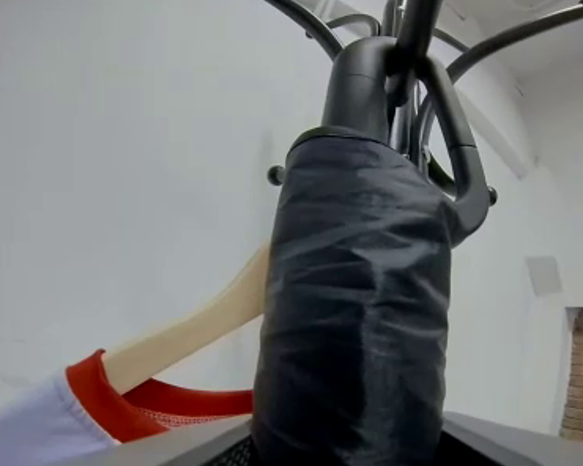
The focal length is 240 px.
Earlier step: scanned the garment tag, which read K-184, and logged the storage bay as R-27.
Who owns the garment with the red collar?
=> The photo can't tell me that.
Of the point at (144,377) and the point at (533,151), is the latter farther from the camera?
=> yes
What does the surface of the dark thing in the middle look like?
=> It is black and slightly shiny, with creases and wrinkles across it.
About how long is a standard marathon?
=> About 42.2 kilometres.
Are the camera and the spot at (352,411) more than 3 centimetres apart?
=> yes
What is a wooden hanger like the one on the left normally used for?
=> It is normally used for hanging up clothes so they keep their shape.
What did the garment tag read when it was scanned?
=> The garment tag read K-184.
